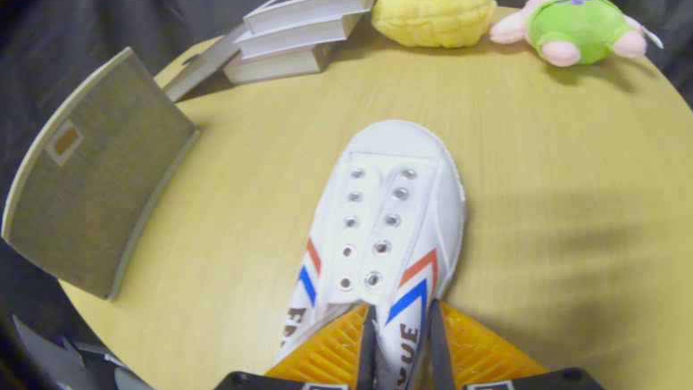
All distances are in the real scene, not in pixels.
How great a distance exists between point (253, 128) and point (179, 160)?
0.377 ft

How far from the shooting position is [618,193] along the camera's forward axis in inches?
6.30

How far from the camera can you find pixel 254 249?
0.763ft

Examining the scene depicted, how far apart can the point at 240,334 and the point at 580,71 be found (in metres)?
0.484

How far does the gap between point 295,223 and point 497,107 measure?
0.747 feet

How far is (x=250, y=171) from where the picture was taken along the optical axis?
0.287 meters

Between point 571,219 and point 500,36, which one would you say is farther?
point 500,36

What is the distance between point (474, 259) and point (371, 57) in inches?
13.01

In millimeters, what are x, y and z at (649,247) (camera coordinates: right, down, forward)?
(223, 47, 126)

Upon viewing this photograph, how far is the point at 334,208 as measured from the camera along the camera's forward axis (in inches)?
7.07

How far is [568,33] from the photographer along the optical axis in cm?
20.9

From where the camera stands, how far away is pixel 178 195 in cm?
30.4

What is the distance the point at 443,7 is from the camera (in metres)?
0.270

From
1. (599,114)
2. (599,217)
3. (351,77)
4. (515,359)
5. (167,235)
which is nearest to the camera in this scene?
(515,359)

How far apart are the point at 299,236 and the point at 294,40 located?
0.298 m

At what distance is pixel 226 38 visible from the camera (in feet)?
1.330

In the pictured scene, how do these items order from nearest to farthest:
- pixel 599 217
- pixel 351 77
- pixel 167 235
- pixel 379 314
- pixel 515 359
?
pixel 515 359
pixel 379 314
pixel 599 217
pixel 167 235
pixel 351 77

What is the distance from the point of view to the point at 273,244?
0.753 feet

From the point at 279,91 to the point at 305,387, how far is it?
0.377 metres

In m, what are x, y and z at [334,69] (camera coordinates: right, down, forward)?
(-0.024, -0.195, 0.366)

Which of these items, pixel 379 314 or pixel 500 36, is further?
pixel 500 36

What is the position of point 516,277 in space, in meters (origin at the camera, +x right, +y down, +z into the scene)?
(0.107, 0.062, 0.158)

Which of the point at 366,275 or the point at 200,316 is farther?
the point at 200,316
